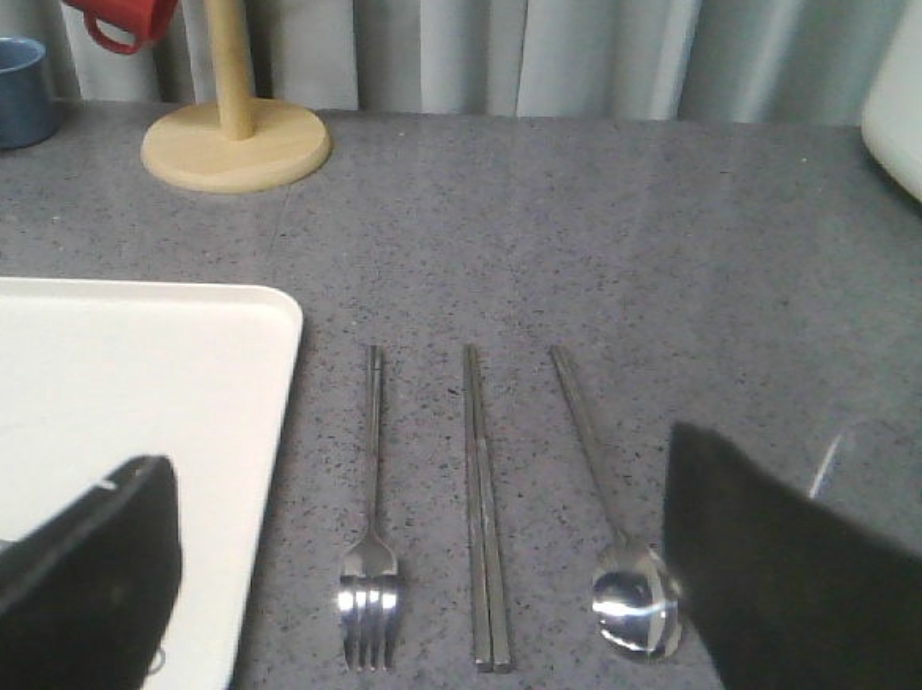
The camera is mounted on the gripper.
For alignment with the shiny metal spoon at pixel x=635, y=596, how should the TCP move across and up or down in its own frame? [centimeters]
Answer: Right 8.9 cm and down 16.3 cm.
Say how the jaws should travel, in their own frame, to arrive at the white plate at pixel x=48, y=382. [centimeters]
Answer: Left 19.9 cm, down 11.9 cm and forward 27.3 cm.
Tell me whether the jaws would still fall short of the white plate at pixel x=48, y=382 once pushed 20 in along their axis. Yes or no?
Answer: No.
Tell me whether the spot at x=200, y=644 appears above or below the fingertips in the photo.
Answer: Below.
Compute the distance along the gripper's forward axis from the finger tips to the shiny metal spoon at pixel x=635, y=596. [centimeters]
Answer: 16.5 cm.
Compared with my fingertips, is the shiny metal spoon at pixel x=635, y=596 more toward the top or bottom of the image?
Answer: Bottom.
